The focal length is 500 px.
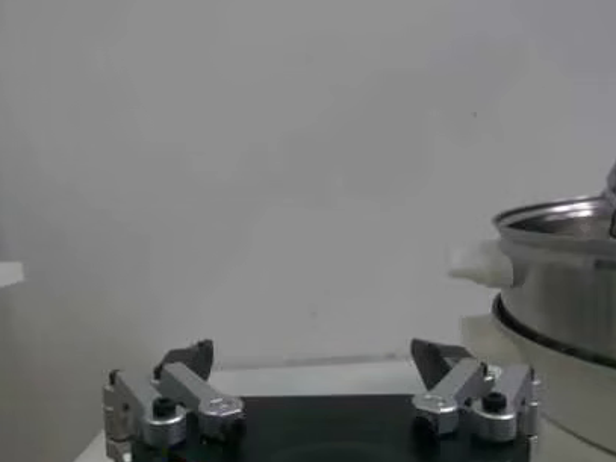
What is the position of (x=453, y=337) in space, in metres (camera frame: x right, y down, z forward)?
(0.201, 0.148, 0.700)

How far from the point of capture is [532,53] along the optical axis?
64.7cm

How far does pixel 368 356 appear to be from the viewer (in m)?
0.715

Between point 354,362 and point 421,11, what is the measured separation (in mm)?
482

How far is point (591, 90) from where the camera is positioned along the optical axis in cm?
64.6

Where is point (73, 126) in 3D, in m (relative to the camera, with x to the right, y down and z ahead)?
(-0.348, -0.154, 0.719)

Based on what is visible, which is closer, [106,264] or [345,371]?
[345,371]

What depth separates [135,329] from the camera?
29.51 inches

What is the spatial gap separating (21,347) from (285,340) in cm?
42.8

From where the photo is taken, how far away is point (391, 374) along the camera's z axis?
0.656 metres

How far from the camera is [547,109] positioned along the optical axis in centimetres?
65.5

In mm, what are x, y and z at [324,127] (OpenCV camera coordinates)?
(22, -141, 685)

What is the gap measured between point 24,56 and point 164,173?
0.271 m

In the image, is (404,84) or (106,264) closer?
(404,84)

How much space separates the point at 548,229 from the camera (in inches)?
17.84

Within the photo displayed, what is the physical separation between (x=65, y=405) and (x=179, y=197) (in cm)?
39.0

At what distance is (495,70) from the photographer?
25.75 inches

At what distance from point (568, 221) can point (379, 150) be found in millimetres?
283

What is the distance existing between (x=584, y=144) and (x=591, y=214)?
239 mm

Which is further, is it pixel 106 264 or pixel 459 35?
pixel 106 264

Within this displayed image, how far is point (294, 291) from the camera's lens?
71.8 centimetres
